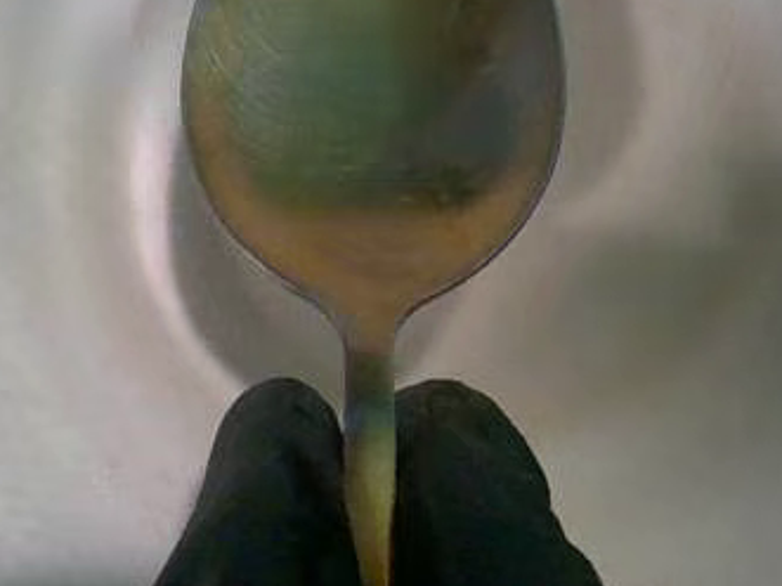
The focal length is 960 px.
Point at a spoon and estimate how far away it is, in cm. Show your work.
Position in the image: (372, 67)
Edges: (192, 147), (495, 253)
Apparent size = sqrt((495 - 192)^2 + (253 - 147)^2) = 321 px
Real size: about 3.8 cm
Depth = focal length * real size / apparent size = 960 * 3.8 / 321 = 11.4 cm
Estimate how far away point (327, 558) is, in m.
0.070
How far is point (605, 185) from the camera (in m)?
0.120
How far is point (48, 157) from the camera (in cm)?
13.2
